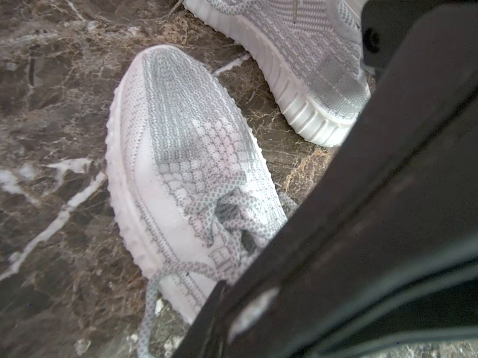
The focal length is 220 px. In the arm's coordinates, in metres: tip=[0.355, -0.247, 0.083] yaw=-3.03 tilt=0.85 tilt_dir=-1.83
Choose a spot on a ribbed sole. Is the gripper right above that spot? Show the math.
Ribbed sole: pixel (323, 129)
Spot straight below the gripper: (227, 271)
Error right in the picture ≈ 0.066 m
Error up in the picture ≈ 0.098 m
Picture right, in the arm's axes = (cos(yaw), sin(yaw)) = (cos(-3.03), sin(-3.03)) = (-0.994, -0.111)
Picture up, in the arm's axes = (-sin(yaw), cos(yaw)) = (0.111, -0.994)
Move = error right × picture right + error up × picture up = 0.066 × (-0.994, -0.111) + 0.098 × (0.111, -0.994) = (-0.055, -0.105) m
Goal = tip + move = (0.355, -0.247) + (-0.055, -0.105) = (0.300, -0.352) m
Distance to move = √((-0.055)² + (-0.105)²) = 0.119 m
Lined up (within 0.02 m)? 0.119 ≥ 0.02, so no
